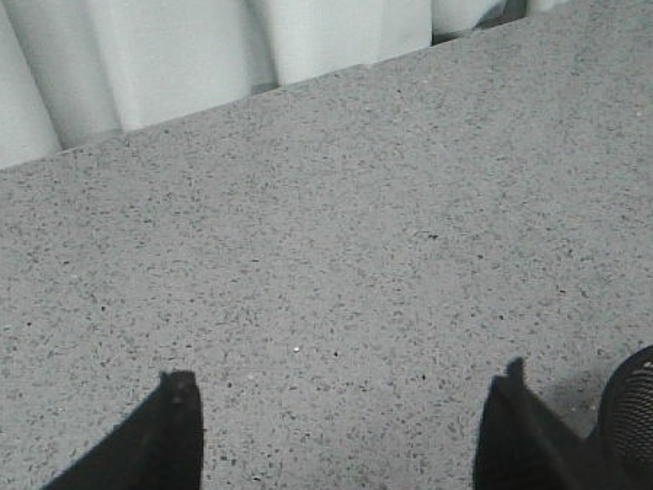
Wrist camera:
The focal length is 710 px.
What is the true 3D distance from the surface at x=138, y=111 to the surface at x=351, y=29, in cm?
Around 15.5 cm, point to point.
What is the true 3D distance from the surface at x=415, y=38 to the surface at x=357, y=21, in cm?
Around 6.5 cm, point to point.
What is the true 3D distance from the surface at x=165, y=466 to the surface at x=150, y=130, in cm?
Around 40.1 cm, point to point.
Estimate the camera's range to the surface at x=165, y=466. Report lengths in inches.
The surface at x=165, y=466 sits about 3.5 in away.
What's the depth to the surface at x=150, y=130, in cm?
Looks like 46.7 cm.
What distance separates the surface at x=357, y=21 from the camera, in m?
I'd estimate 0.490 m.
